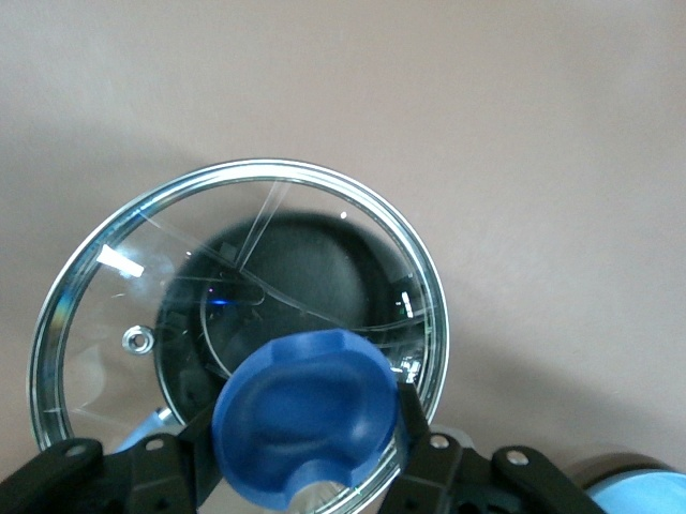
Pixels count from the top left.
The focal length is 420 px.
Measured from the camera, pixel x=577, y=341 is 36.3 cm away.
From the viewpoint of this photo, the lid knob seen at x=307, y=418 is 13.5 cm away.
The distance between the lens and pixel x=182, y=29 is 30.0 cm.
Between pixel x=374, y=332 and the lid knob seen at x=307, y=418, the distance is 14.7 cm.
